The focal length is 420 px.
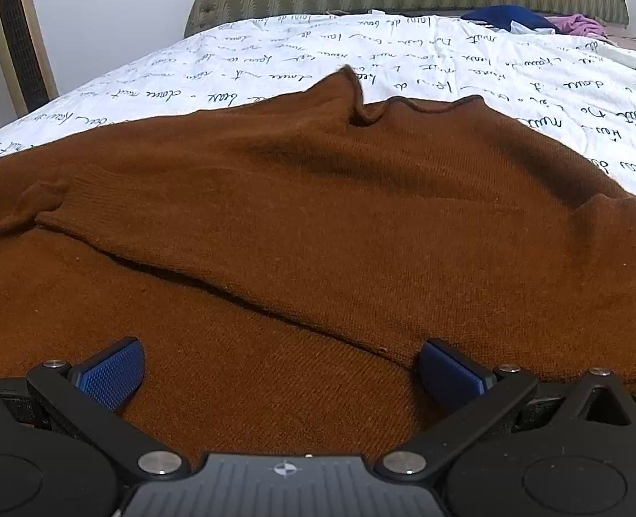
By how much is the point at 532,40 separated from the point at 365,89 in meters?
0.370

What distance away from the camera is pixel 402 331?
5.76 inches

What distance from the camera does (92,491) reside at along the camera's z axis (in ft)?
0.147

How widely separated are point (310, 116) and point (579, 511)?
0.280 meters

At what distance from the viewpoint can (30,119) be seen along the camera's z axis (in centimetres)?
39.7

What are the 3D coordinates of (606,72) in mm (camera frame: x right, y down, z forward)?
(385, -235, 404)

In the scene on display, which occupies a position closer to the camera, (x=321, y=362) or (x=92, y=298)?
(x=321, y=362)

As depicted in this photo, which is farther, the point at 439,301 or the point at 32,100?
the point at 32,100

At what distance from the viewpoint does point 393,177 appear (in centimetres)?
22.8

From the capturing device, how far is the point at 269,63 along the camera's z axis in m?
0.466

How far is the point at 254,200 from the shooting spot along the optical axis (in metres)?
0.215

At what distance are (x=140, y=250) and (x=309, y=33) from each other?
0.520 metres

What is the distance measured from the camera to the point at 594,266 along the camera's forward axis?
0.499 feet

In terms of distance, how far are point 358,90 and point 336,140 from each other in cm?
9.6

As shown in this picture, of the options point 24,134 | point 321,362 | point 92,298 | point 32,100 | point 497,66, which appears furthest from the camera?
point 32,100

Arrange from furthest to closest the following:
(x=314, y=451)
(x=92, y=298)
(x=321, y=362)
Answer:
(x=92, y=298)
(x=321, y=362)
(x=314, y=451)

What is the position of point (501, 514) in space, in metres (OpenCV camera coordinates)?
(0.026, 0.035, 0.045)

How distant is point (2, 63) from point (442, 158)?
1.132m

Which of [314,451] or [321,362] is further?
[321,362]

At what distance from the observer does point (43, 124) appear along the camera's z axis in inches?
14.76

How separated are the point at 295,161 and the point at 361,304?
129 mm

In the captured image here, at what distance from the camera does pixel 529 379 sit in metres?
0.084

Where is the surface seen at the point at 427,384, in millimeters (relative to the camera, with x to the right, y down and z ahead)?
(35, 40, 125)
